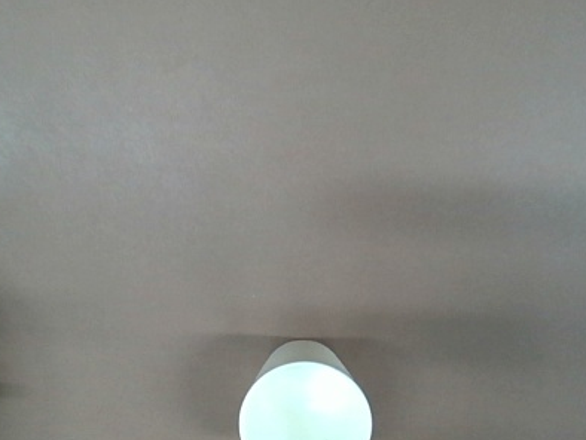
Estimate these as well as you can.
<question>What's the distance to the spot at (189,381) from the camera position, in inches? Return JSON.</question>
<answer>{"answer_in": 16.0}</answer>
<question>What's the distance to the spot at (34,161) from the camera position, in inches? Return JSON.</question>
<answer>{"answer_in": 15.5}</answer>
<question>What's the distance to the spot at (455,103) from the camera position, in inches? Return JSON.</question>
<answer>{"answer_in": 15.5}</answer>
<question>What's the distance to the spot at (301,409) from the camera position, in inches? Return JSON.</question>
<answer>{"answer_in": 12.7}</answer>
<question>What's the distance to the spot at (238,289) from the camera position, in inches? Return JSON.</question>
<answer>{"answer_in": 15.8}</answer>
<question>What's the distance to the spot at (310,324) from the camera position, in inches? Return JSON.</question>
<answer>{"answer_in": 15.9}</answer>
